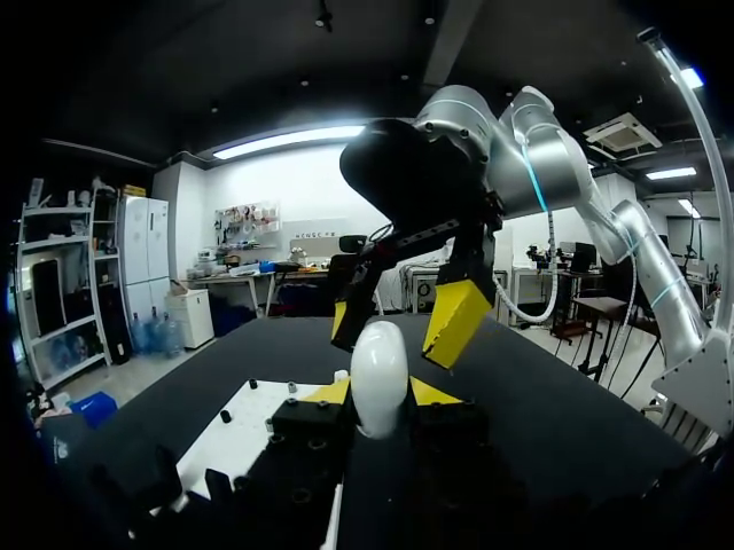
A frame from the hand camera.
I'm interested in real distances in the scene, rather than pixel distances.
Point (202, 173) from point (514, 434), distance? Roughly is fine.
449 cm
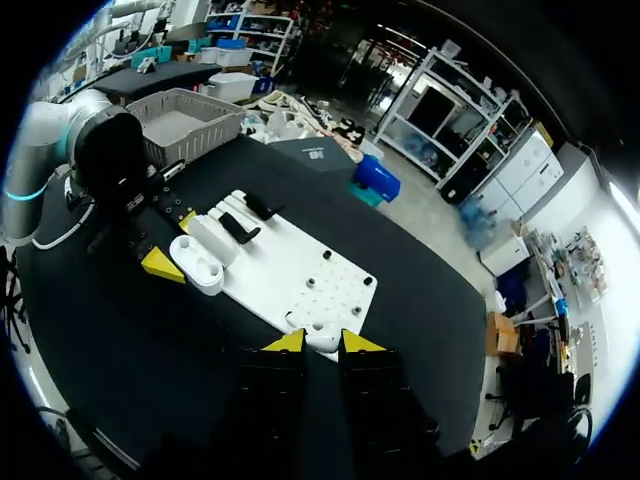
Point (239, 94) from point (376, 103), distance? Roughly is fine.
318 cm
